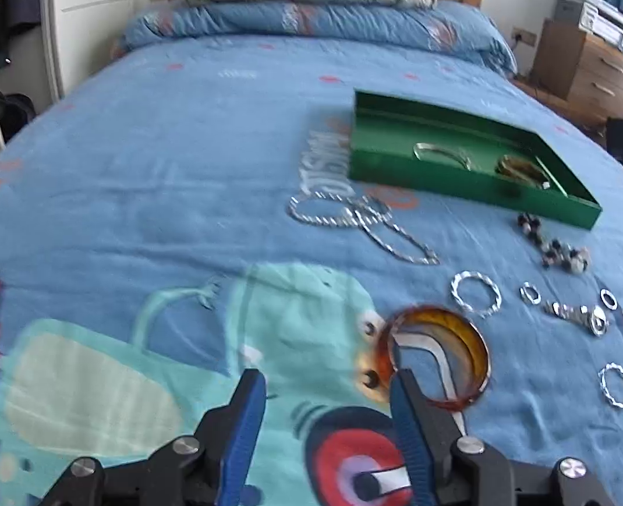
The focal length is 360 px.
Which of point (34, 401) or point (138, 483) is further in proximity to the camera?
point (34, 401)

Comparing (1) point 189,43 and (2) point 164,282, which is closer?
(2) point 164,282

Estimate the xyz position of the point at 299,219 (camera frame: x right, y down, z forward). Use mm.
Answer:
(-10, -27, 287)

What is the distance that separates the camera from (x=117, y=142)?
0.401m

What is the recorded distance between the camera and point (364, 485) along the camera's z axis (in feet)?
0.497

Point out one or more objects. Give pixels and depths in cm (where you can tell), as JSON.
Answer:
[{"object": "amber bangle", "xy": [472, 350]}, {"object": "green tray", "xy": [380, 164], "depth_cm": 32.1}, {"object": "silver chain", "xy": [363, 220]}]

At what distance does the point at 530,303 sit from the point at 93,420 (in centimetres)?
31.2

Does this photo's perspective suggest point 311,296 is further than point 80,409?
Yes

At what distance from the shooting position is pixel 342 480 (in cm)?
15.4

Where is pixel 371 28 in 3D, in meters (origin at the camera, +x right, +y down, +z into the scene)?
(0.207, -0.825, 1.110)

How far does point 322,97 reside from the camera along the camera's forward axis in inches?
21.01

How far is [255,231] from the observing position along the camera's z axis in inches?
10.82

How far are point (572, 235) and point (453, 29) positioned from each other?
1.211m

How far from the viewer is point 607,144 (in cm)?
134.9

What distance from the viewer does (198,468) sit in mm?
67

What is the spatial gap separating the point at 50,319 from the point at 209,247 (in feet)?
0.444

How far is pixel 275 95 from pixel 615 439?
59.5cm

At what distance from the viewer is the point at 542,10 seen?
4.455ft
